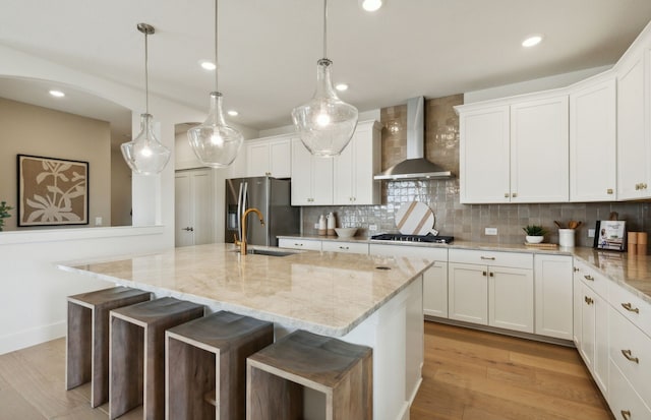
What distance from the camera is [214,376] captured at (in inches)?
67.1

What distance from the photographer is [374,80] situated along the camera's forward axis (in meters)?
3.35

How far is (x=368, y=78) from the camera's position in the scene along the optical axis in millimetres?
3289

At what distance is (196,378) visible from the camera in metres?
1.61

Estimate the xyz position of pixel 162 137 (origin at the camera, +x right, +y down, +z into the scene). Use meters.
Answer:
(-1.99, -0.88, 3.80)

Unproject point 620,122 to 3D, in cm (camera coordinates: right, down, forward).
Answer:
(230, -68, 242)

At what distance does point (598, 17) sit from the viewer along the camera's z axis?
222cm

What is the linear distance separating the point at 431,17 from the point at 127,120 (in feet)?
15.5

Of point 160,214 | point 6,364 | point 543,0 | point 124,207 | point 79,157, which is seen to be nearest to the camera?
point 543,0

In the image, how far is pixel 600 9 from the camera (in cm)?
213

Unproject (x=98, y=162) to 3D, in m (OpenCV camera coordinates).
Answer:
(-3.55, -0.75, 4.86)

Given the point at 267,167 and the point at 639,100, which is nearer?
the point at 639,100

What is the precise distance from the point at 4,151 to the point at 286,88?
3.65 m

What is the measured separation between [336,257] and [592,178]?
236 centimetres

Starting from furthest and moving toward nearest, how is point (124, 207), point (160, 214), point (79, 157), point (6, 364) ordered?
point (124, 207) → point (79, 157) → point (160, 214) → point (6, 364)

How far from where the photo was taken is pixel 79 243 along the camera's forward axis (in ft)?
10.1

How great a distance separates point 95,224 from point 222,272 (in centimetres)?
420

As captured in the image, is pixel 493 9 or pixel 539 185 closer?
pixel 493 9

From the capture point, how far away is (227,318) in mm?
1682

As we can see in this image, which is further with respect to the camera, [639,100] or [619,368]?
[639,100]

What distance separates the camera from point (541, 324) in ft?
9.22

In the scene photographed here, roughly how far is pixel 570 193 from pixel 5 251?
5070 mm

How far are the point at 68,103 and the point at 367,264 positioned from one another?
458 cm
